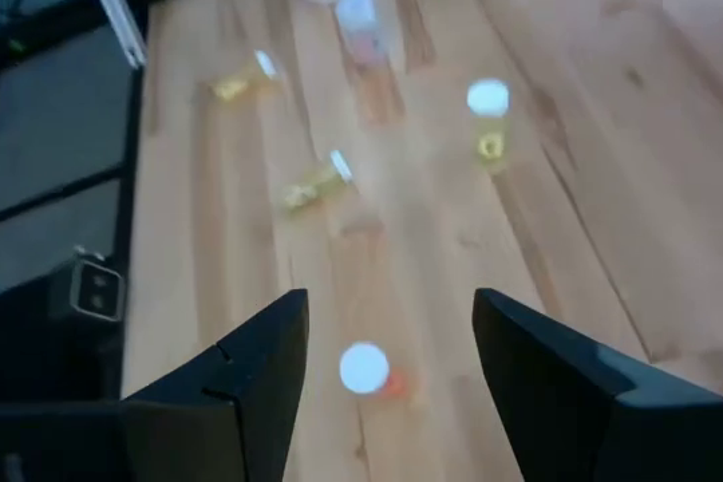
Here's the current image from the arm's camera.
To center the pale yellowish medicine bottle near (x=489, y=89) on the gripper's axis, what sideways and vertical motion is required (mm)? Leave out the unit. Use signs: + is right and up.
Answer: 77, 46
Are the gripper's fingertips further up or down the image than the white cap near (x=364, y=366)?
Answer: up
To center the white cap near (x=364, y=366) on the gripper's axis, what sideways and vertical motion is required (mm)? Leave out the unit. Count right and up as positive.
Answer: -8, -92
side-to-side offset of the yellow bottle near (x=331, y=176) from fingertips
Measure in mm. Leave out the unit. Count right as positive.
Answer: -36
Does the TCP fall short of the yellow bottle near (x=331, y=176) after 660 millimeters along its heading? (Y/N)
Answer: N
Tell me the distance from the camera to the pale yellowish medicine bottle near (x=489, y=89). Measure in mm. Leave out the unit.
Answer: 294
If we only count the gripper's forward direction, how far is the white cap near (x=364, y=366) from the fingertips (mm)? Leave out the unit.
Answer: 98
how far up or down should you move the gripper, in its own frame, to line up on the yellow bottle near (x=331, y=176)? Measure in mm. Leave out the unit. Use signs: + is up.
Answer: -26
